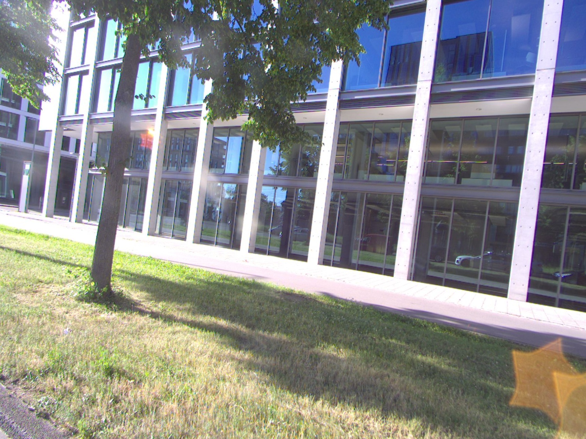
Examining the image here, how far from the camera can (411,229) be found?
532 inches

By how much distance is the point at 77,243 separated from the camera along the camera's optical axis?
44.9ft

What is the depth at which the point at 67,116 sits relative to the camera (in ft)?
89.5

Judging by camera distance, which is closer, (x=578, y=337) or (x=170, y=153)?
(x=578, y=337)

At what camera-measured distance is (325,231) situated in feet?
51.5

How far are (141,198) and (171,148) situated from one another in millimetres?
4391

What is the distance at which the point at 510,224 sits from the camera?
13665 millimetres

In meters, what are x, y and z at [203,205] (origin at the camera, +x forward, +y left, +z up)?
(19.61, 4.85, 0.73)

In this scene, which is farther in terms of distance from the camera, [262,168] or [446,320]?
[262,168]

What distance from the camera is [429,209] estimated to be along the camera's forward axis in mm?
16618

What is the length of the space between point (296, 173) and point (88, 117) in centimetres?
1590

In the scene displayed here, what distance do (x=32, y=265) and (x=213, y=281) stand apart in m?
3.68

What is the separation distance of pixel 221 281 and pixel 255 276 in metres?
1.96

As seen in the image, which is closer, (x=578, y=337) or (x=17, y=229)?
(x=578, y=337)

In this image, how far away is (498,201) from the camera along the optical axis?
45.6ft

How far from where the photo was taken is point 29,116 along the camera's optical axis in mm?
42416

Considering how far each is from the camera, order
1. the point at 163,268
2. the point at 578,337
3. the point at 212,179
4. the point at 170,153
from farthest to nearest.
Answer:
the point at 170,153
the point at 212,179
the point at 163,268
the point at 578,337

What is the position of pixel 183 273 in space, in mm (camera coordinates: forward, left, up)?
(9608, 2922, -1386)

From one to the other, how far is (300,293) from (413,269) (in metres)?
8.23

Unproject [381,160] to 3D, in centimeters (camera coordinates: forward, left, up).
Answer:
(1650, -399, 256)

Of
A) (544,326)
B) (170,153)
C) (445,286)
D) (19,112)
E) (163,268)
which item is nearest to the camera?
(544,326)

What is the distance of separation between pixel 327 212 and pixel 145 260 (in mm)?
7803

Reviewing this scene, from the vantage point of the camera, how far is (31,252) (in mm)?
8886
